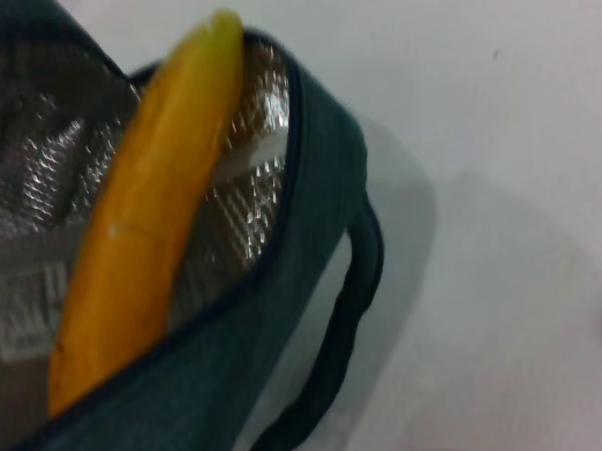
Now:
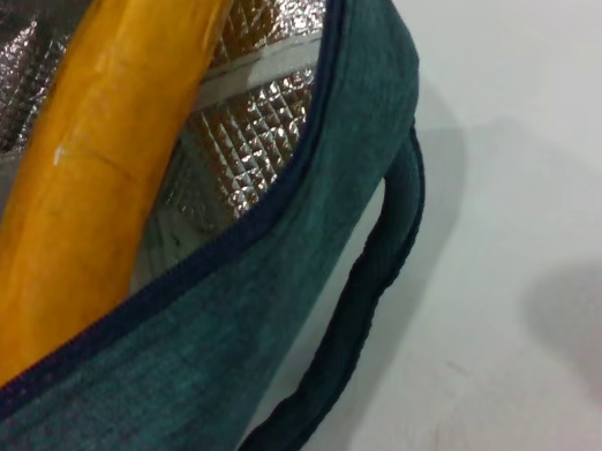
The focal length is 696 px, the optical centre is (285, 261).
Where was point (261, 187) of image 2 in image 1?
[262, 241]
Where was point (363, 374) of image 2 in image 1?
[356, 382]
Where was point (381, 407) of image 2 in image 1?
[370, 407]
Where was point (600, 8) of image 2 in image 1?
[541, 76]
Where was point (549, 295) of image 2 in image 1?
[500, 313]
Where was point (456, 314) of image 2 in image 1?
[427, 331]
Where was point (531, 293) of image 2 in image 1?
[486, 311]
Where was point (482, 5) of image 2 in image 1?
[446, 79]
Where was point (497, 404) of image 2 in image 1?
[460, 400]
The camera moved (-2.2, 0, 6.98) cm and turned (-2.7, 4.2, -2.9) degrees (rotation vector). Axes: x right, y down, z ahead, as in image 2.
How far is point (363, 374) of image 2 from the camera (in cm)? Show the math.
In image 1: (356, 382)
Lens distortion: small
With the camera's turn undone = (356, 382) rotated by (2.7, -4.2, 2.9) degrees = (299, 350)
Disparity in x = 299 - 363 = -64 px
Pixels from centre = 299 - 285 = 14 px
Depth = (focal length · move right - pixels from centre · move ahead) / disparity = (696 · (-2.2) - 14 · 6.98) / (-64) = (-1531.2 - 97.72) / (-64) = -1628.92 / (-64) = 25.5 cm
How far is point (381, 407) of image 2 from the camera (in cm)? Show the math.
In image 1: (370, 407)
Lens distortion: small
With the camera's turn undone = (370, 407) rotated by (2.7, -4.2, 2.9) degrees = (312, 375)
Disparity in x = 312 - 381 = -69 px
Pixels from centre = 312 - 285 = 27 px
Depth = (focal length · move right - pixels from centre · move ahead) / disparity = (696 · (-2.2) - 27 · 6.98) / (-69) = (-1531.2 - 188.46) / (-69) = -1719.66 / (-69) = 24.9 cm
